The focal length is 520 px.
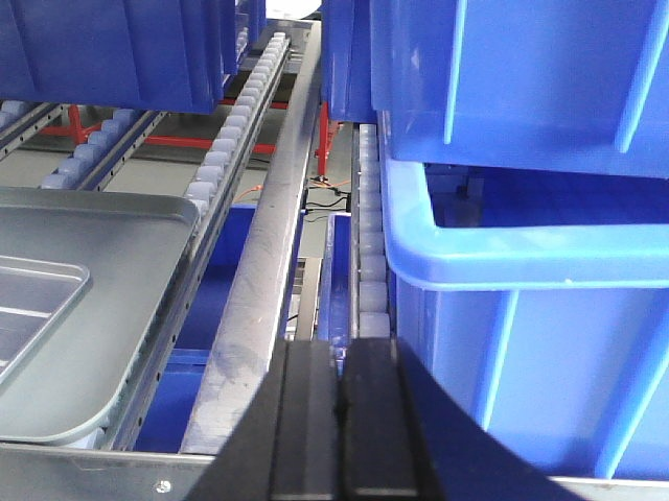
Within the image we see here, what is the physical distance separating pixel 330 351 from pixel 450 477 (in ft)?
0.14

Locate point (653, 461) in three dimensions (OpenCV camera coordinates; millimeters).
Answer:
(161, 116, 262)

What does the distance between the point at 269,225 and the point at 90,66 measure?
35.0 centimetres

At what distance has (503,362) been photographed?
0.732ft

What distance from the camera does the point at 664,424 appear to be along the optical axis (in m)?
0.25

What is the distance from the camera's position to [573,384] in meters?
0.23

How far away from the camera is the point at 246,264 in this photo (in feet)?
1.27

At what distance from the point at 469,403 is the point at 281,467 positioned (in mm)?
194

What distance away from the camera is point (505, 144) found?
0.26 metres

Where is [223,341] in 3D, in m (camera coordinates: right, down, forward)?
(-0.068, 0.067, 0.316)

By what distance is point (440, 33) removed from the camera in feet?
0.75

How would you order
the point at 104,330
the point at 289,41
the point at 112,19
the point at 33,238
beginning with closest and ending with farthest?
1. the point at 104,330
2. the point at 33,238
3. the point at 112,19
4. the point at 289,41

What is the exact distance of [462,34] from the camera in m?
0.22

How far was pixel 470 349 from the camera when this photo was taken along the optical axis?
22.5 cm

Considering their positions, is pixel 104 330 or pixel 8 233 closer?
pixel 104 330

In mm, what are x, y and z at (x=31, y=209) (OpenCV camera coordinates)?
(-287, -23, 495)

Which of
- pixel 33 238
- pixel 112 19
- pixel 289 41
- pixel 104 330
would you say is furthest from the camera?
pixel 289 41

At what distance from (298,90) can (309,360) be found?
0.66 metres

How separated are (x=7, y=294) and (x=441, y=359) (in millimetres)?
331

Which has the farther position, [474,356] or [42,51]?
[42,51]

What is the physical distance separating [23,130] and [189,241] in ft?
1.22

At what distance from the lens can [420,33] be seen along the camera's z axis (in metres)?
0.25
